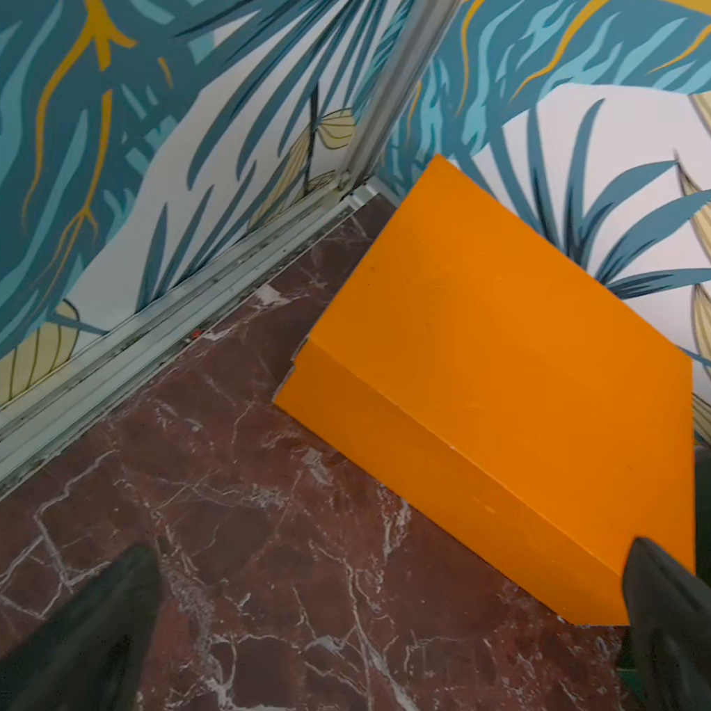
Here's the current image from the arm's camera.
What distance is the orange shoebox from the camera at (centimetres)?
=> 35.7 centimeters.
Let me know whether the orange shoebox exceeds 70 centimeters in width. Reply YES or NO.
=> NO.
